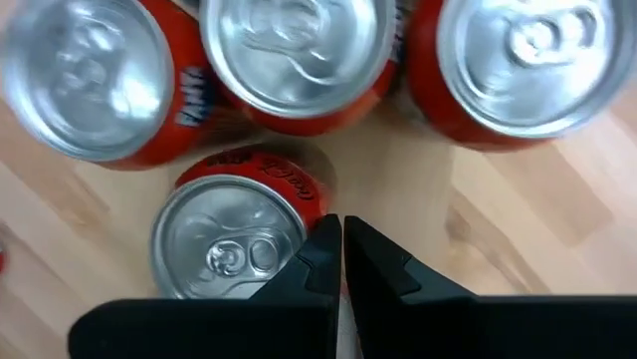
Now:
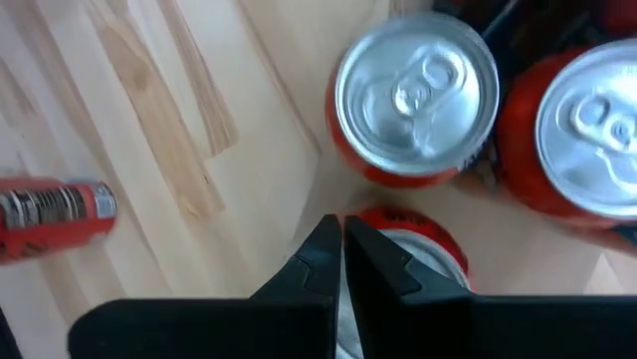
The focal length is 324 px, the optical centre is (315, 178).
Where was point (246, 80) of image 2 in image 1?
hidden
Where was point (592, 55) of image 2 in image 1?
out of view
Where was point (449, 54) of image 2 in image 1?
out of view
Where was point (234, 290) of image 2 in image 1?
[148, 286]
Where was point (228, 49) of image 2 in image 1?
hidden
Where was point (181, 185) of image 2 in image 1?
[60, 200]
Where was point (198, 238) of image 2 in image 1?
[96, 247]
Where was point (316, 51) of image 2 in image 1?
hidden
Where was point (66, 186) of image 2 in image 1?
out of view
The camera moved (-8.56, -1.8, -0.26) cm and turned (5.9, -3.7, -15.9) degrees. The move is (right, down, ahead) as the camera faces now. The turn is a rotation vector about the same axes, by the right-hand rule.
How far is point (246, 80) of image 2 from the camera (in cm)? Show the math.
In image 1: hidden, so can't triangulate
Depth: about 29.3 cm
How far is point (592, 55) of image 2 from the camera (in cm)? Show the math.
In image 1: out of view, so can't triangulate
Depth: about 10.2 cm
